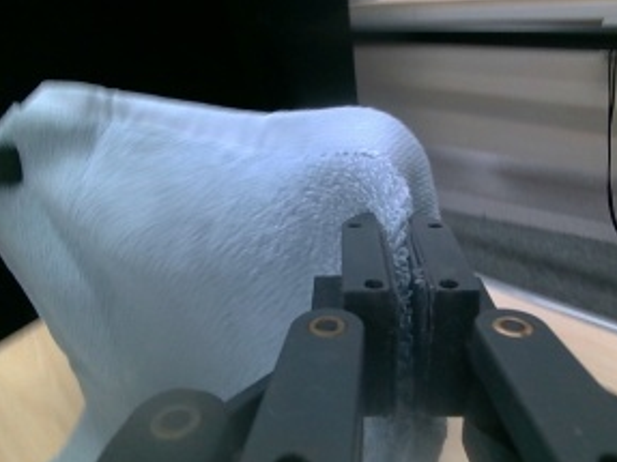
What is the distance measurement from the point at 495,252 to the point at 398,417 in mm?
1519

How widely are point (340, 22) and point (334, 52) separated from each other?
0.251 feet

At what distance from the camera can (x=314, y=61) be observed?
4.049ft

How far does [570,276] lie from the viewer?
4.357ft

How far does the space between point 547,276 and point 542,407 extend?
58.14 inches

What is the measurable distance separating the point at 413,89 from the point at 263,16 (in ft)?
2.03

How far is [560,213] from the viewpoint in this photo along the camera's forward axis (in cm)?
146.6

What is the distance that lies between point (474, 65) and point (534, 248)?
0.61m

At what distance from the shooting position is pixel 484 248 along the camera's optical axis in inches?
59.62

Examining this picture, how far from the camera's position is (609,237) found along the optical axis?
1.40 meters

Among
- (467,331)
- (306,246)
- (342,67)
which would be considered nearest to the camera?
(467,331)

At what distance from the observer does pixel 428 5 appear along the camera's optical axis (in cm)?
124.1

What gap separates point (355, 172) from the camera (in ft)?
0.36

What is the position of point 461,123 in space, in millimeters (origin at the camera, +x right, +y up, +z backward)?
(508, 357, -1507)

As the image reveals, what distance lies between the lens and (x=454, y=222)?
166.3 centimetres

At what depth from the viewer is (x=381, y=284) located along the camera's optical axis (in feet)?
0.25

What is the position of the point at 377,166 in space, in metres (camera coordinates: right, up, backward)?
(0.016, 0.015, -0.110)

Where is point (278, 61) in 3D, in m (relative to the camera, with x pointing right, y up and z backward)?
(-0.075, 0.440, -1.211)

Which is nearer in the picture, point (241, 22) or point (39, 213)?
point (39, 213)

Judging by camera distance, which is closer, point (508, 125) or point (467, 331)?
point (467, 331)

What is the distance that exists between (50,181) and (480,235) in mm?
1507

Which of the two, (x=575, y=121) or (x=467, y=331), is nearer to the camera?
(x=467, y=331)

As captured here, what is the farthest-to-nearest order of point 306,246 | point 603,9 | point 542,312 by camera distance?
point 603,9 > point 542,312 > point 306,246
